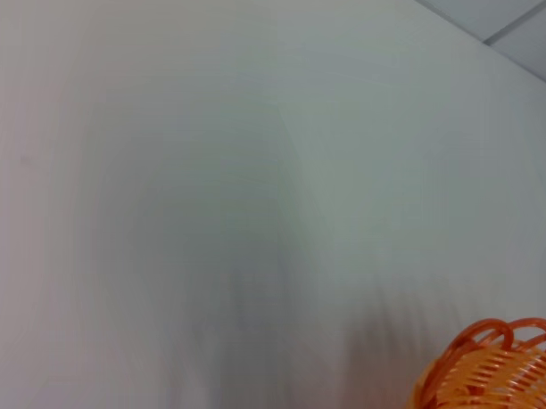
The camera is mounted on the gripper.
Quick one: depth of point column 392, row 364?
~240 mm
What's the 3D distance point column 41, row 325 to point column 27, row 242?
~25 mm
dist point column 37, row 321 to point column 241, row 311?
~72 mm
How far into the scene is point column 482, row 252, counting from the camera?
~333 mm
Which one is deeper in the image, point column 241, row 311 or point column 37, row 321?
point column 241, row 311
How far away from the viewer does point column 41, row 325 sit?
~154 mm
